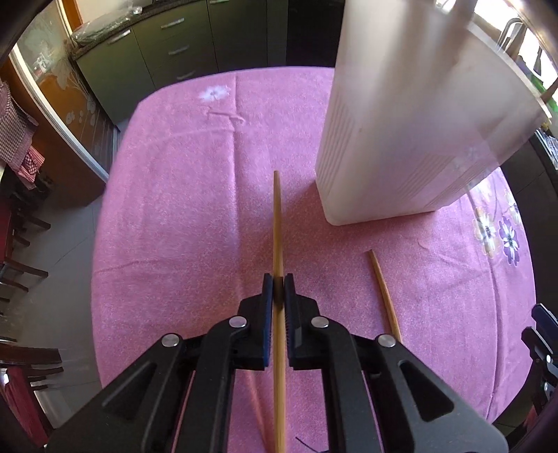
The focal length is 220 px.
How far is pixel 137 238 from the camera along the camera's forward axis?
0.161m

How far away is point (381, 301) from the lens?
0.144 m

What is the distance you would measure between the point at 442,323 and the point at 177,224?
0.816ft

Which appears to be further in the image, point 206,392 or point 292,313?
point 292,313

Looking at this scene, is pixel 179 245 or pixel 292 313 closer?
pixel 292 313

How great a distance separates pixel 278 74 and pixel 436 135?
0.265 meters

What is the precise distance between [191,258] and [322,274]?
0.329 feet

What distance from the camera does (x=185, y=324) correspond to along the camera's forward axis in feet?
0.451

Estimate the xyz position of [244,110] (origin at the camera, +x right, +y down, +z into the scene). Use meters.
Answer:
(-0.037, -0.133, 0.215)

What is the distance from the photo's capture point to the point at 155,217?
0.552ft

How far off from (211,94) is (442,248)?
31.9 cm

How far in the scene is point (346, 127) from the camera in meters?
0.090

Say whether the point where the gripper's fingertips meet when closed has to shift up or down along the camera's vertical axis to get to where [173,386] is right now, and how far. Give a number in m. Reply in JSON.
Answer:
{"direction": "down", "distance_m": 0.016}

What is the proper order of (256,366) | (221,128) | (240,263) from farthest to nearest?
(221,128)
(240,263)
(256,366)

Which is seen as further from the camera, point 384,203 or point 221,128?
point 221,128

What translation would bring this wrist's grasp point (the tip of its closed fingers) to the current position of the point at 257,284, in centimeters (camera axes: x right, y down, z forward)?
(-1.4, 0.6, 1.9)

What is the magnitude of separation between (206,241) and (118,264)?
91 millimetres

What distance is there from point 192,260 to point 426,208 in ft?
0.663

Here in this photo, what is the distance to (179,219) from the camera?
0.168 meters

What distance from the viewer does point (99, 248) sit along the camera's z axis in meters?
0.156

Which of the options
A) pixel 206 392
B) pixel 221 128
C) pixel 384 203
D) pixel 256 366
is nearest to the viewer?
pixel 206 392

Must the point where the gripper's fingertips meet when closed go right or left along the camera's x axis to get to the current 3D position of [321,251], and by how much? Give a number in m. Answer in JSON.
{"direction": "right", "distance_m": 0.033}

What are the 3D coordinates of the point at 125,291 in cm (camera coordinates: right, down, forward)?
(-12.9, 5.4, 14.4)

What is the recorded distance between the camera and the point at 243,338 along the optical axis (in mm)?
74

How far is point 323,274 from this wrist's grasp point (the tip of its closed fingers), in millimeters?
41

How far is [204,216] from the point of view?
16.9cm

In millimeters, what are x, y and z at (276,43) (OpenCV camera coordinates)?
(-5, -1289, 1085)
